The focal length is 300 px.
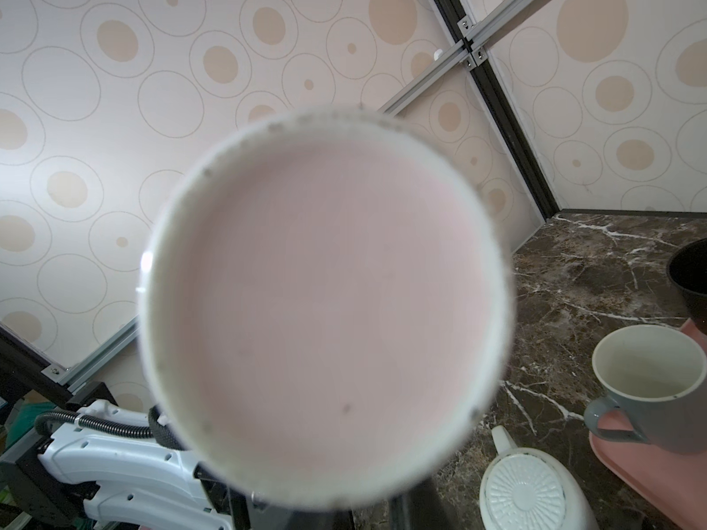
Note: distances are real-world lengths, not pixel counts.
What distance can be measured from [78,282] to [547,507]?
0.756m

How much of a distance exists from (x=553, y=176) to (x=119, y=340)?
0.976m

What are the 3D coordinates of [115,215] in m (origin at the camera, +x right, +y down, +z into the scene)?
(-0.429, -0.083, 0.556)

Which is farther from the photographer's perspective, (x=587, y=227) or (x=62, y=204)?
(x=587, y=227)

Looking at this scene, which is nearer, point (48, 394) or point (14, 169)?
point (14, 169)

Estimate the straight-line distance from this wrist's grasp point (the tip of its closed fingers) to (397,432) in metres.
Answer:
0.033

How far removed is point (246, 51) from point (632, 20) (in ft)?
2.016

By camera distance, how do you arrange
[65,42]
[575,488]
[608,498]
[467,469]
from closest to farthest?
[575,488] → [608,498] → [467,469] → [65,42]

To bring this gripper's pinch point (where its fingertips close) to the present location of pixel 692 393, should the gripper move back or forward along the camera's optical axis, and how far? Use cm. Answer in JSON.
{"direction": "forward", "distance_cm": 13.2}

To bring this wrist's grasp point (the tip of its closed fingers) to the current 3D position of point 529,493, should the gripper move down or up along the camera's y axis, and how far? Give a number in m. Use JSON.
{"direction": "down", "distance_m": 0.147}

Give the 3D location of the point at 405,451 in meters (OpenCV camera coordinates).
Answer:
(0.011, 0.038, 0.064)

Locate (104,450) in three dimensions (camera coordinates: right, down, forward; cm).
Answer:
(-22.9, 15.9, 28.5)

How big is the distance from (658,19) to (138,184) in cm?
83.6

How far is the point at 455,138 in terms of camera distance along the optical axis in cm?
67.2

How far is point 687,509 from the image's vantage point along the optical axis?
0.829 ft

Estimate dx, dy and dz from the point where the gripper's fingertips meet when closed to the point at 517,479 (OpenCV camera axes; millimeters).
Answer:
(154, 144, 186)

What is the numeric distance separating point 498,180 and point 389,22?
0.408m

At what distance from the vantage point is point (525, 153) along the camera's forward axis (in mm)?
686

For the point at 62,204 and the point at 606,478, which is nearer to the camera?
the point at 606,478

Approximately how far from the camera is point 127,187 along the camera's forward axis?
0.552 metres

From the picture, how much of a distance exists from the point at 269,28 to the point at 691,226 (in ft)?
2.564

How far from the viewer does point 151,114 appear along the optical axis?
541 mm

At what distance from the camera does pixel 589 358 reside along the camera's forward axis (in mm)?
404

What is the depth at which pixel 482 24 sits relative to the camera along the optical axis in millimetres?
557

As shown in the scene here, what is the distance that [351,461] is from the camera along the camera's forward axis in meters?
0.064

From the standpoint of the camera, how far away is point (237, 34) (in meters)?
0.548

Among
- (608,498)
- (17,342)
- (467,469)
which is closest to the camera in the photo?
(608,498)
